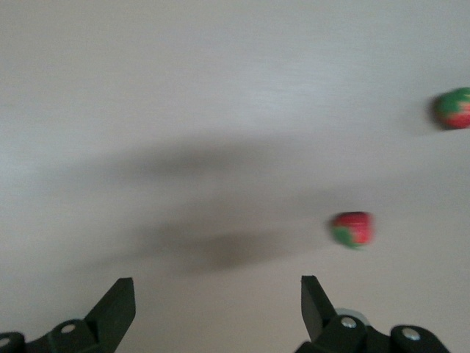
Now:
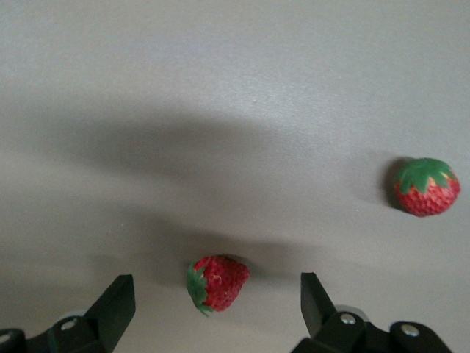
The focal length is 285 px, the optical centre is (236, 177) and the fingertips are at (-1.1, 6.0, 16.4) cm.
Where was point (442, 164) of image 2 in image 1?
[465, 88]
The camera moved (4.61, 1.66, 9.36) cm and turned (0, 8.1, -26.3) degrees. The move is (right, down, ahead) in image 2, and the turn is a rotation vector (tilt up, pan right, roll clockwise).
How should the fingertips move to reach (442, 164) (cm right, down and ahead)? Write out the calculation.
In image 1: (465, 88)
Lens distortion: small
Without the rotation = (465, 88) rotated by (0, -8.1, 26.3) degrees = (420, 188)
Shift in y = 188 − 164 = 24 px
Pixels from centre = 188 − 177 = 11 px
Depth = (focal length × move down − pixels from centre × move ahead) / shift = (285 × 1.66 − 11 × 9.36) / 24 = (473.1 − 102.96) / 24 = 370.14 / 24 = 15.4 cm
Right of the camera ≈ 11.3 cm
Down from the camera ≈ -0.7 cm
From the fingertips = (right, down, depth) − fingertips = (11.3, -0.7, 15.4) − (-1.1, 6.0, 16.4) = (12.4, -6.7, -1.0) cm
Between the fingers? no
